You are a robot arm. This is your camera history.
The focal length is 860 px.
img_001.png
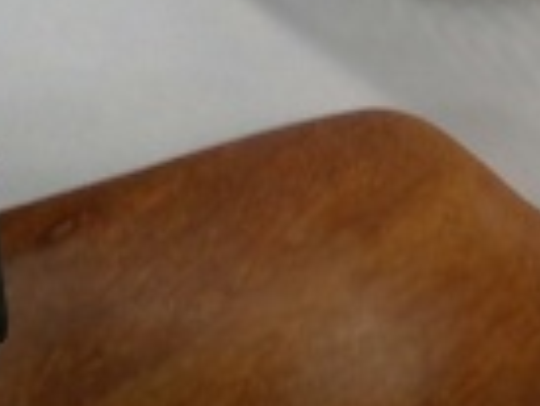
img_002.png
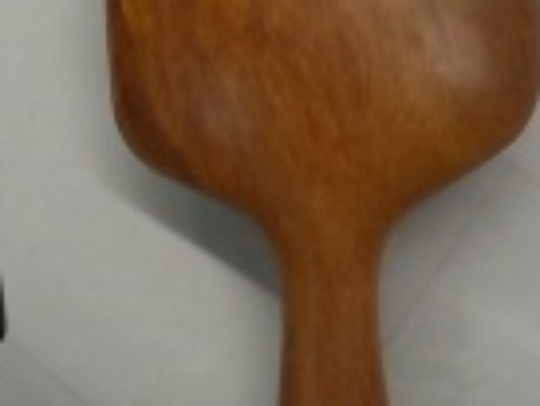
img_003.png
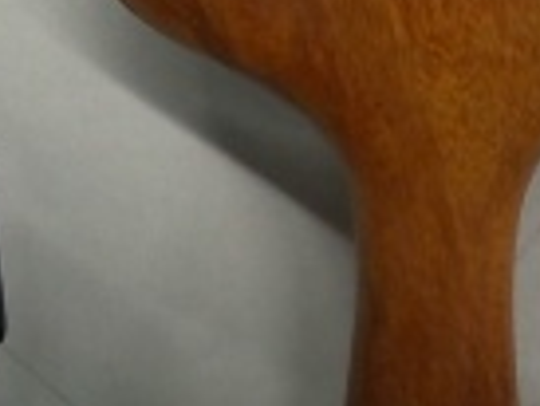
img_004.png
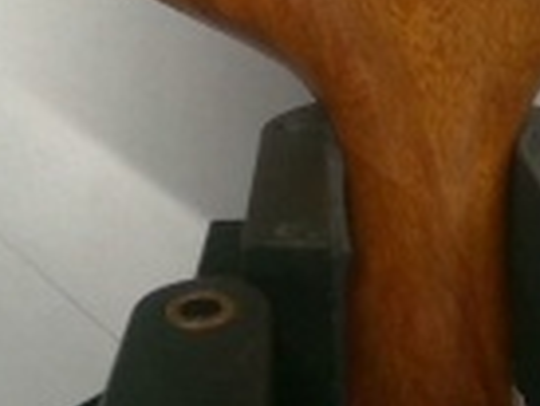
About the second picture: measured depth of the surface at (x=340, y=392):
14.7 centimeters
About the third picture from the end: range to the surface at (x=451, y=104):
14.7 centimeters
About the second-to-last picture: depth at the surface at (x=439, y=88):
8.5 centimeters
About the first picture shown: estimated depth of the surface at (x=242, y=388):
13.1 centimeters
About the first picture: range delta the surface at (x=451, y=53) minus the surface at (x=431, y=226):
4.2 centimeters
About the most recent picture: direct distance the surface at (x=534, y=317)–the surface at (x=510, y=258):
0.8 centimeters
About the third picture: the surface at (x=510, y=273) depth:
7.9 centimeters
